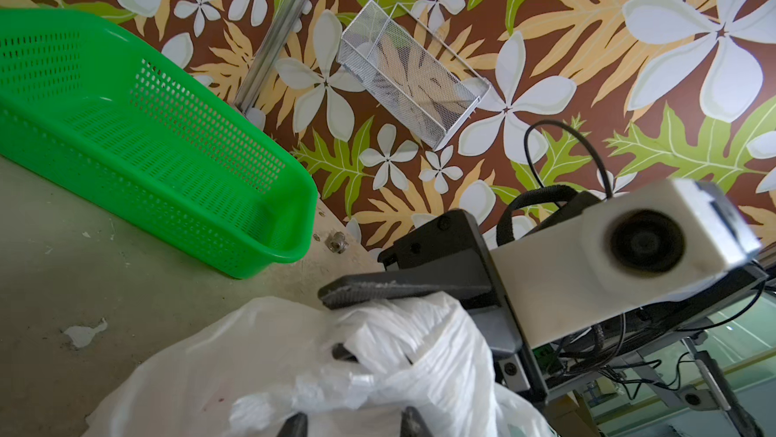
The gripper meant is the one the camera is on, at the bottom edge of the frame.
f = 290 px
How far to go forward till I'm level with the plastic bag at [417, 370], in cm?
0.6 cm
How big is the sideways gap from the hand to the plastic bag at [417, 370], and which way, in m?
right 0.019 m
